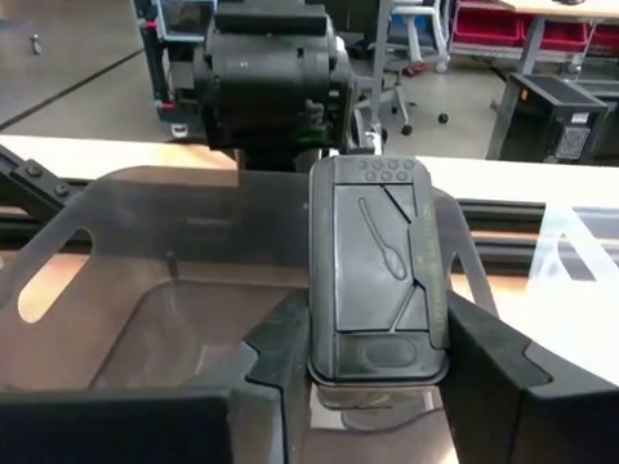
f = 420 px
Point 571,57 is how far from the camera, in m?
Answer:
3.6
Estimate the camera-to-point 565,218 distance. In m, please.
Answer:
0.2
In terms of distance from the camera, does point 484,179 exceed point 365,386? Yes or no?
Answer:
yes
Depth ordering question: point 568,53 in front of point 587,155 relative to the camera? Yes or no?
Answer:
no
